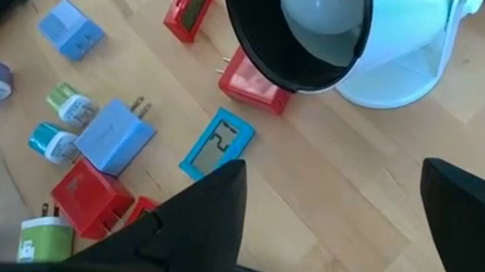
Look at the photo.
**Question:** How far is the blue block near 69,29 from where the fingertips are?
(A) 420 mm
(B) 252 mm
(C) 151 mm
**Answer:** A

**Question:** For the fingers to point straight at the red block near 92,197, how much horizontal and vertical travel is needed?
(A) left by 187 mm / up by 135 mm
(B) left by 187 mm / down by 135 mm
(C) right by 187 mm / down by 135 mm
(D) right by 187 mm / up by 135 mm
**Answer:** B

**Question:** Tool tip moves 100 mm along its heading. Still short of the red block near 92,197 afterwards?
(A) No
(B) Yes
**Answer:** B

